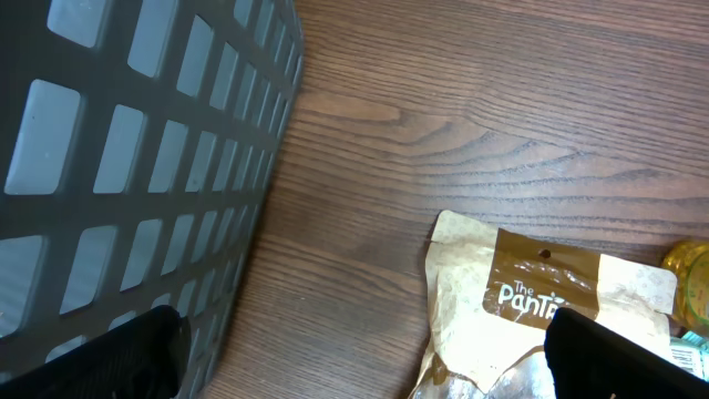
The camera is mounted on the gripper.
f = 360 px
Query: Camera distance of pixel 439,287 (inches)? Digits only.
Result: 9.7
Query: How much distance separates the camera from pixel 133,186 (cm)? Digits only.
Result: 12.1
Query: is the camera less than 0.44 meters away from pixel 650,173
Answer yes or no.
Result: Yes
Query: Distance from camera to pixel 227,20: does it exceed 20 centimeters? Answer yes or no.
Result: No
